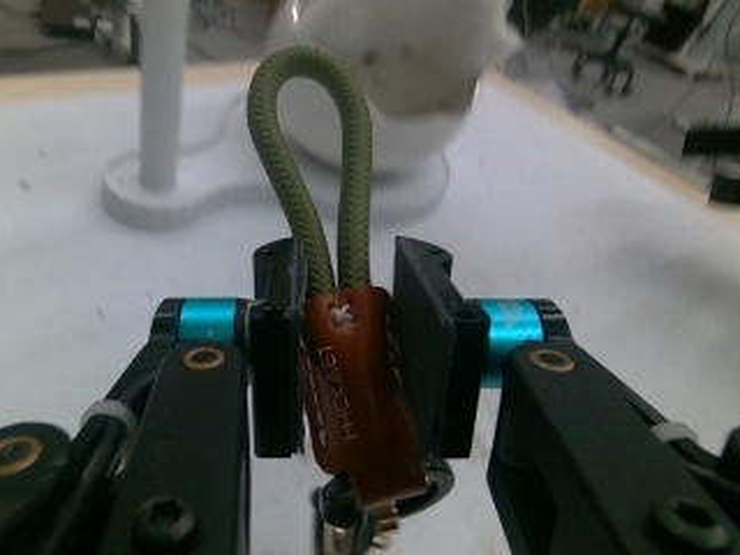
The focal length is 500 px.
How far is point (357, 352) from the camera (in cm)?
9.7
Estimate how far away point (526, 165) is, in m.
0.447
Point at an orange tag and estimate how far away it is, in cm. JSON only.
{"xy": [359, 415], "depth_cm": 9.4}
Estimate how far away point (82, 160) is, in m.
0.298
